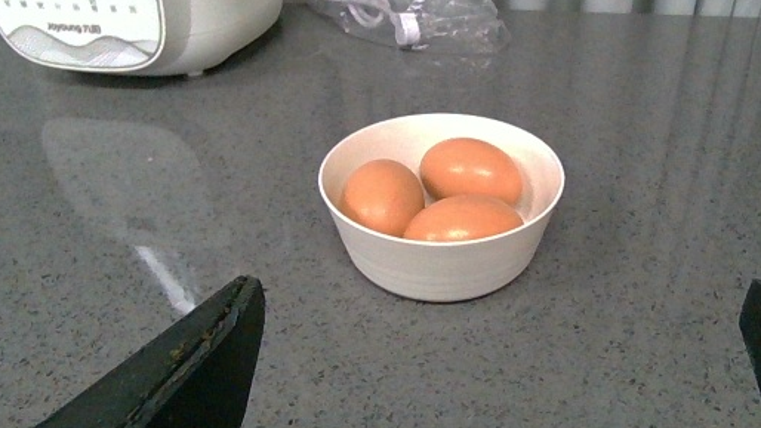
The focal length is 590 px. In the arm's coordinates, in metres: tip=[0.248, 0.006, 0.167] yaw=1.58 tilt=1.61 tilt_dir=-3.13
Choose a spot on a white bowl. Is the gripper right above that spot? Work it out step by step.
White bowl: pixel (444, 262)
Spot straight below the gripper: below the picture
Error right in the picture ≈ -0.011 m
Error up in the picture ≈ 0.121 m
Picture right, in the arm's axes = (cos(yaw), sin(yaw)) = (cos(1.58), sin(1.58)) = (-0.009, 1.000)
Picture up, in the arm's axes = (-sin(yaw), cos(yaw)) = (-1.000, -0.009)
Move = error right × picture right + error up × picture up = -0.011 × (-0.009, 1.000) + 0.121 × (-1.000, -0.009) = (-0.121, -0.012) m
Target = tip + move = (0.248, 0.006) + (-0.121, -0.012) = (0.127, -0.006) m
Distance to move = √((-0.121)² + (-0.012)²) = 0.122 m
Lined up (within 0.02 m)? 0.122 ≥ 0.02, so no
